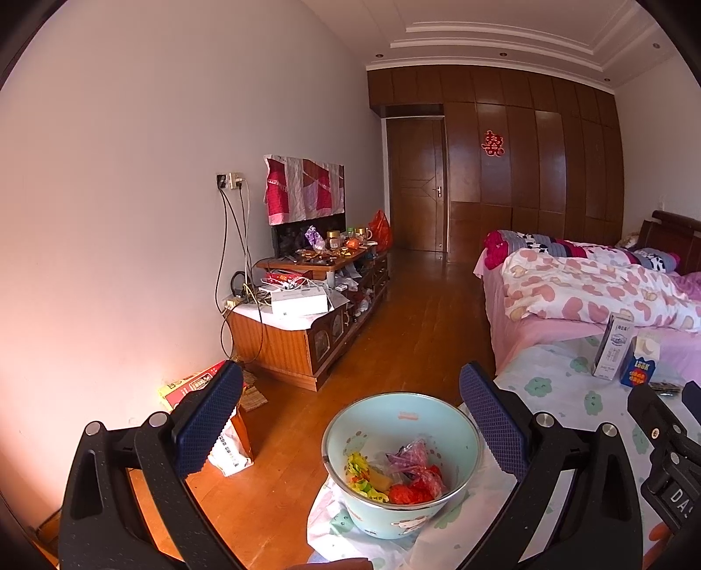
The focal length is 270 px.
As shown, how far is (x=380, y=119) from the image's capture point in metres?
3.572

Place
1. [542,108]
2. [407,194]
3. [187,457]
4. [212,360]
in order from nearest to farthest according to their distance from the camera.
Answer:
[187,457], [212,360], [542,108], [407,194]

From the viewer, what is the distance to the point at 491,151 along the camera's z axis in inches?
107.82

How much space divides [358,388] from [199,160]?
135.7cm

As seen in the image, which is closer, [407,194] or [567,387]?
[567,387]

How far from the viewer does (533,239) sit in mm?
1831

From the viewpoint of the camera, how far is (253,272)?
1467 millimetres

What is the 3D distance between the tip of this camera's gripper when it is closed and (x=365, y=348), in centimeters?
154.3

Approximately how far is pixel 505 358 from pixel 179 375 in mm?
1424

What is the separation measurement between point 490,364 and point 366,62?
3.824 metres

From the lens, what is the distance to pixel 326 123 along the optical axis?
2.110 metres

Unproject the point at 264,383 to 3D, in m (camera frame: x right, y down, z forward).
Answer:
(-0.455, 0.503, 1.322)

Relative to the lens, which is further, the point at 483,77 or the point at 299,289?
the point at 483,77

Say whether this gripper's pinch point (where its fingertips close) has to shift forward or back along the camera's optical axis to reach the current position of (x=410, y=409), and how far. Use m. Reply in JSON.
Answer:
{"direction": "forward", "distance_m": 0.300}

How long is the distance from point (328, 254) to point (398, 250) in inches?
110.22

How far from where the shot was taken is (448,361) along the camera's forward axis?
1.462m

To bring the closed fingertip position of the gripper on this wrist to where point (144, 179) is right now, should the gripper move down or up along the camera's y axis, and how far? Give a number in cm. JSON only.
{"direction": "up", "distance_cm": 46.7}

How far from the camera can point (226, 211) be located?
123.6 cm

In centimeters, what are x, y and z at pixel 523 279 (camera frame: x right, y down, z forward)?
(81.9, -4.2, 109.9)

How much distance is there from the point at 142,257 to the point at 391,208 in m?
3.763

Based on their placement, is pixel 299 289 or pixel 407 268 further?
pixel 407 268

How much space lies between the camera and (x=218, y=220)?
1199 mm

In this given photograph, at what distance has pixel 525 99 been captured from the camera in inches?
89.46

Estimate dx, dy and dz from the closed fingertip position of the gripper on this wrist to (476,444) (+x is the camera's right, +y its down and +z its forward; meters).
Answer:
(0.176, 0.184, 0.172)

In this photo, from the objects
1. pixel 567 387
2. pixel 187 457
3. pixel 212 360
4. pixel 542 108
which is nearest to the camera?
pixel 187 457

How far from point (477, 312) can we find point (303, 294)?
5.068ft

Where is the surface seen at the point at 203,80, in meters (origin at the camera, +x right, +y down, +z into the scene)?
(-0.729, -1.027, 0.886)
